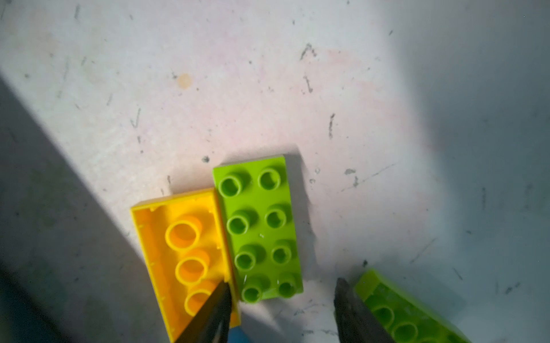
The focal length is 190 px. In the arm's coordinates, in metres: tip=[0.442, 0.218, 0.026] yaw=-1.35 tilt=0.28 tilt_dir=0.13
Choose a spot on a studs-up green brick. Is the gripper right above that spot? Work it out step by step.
Studs-up green brick: pixel (259, 228)
Going straight down, the gripper lands at: (276, 289)
Offset right in the image ≈ -0.008 m
Offset up in the image ≈ 0.033 m
Image right, in the arm's axes = (cos(yaw), sin(yaw)) = (cos(-1.35), sin(-1.35)) = (0.219, -0.976)
Image up, in the arm's axes = (-sin(yaw), cos(yaw)) = (0.976, 0.219)
Move = offset right · image right + offset up · image up = -0.008 · (0.219, -0.976) + 0.033 · (0.976, 0.219) = (0.030, 0.015) m
Target = tip + move = (0.442, 0.218) + (0.030, 0.015) = (0.472, 0.233) m
Distance to move = √(0.030² + 0.015²) = 0.034 m
Lined up (within 0.02 m)? 0.034 ≥ 0.02, so no
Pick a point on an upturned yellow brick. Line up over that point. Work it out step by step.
Upturned yellow brick: pixel (184, 252)
Going straight down, the gripper lands at: (276, 289)
Offset right in the image ≈ -0.040 m
Offset up in the image ≈ 0.022 m
Image right, in the arm's axes = (cos(yaw), sin(yaw)) = (cos(-1.35), sin(-1.35)) = (0.219, -0.976)
Image up, in the arm's axes = (-sin(yaw), cos(yaw)) = (0.976, 0.219)
Move = offset right · image right + offset up · image up = -0.040 · (0.219, -0.976) + 0.022 · (0.976, 0.219) = (0.013, 0.044) m
Target = tip + move = (0.442, 0.218) + (0.013, 0.044) = (0.455, 0.262) m
Distance to move = √(0.013² + 0.044²) = 0.046 m
Already lined up (within 0.02 m)? 0.046 ≥ 0.02, so no
